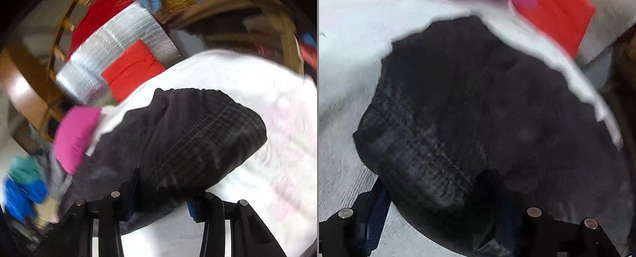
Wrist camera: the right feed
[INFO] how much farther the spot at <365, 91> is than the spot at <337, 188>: 0.05 metres
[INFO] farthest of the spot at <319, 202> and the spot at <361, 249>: The spot at <319, 202>
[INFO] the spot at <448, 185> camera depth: 0.12 metres
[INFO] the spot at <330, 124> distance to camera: 0.12 metres
